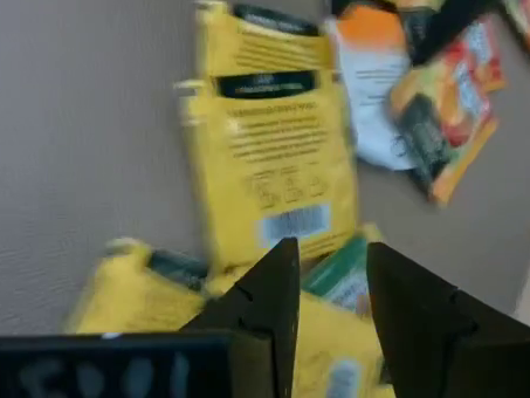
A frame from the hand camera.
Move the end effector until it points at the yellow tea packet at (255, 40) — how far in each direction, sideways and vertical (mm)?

Left by 30 millimetres / up by 60 millimetres

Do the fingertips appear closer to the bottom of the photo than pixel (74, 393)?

No

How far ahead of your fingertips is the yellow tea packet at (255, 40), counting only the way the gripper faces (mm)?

Approx. 65 millimetres

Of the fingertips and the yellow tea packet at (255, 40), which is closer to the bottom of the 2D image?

The fingertips

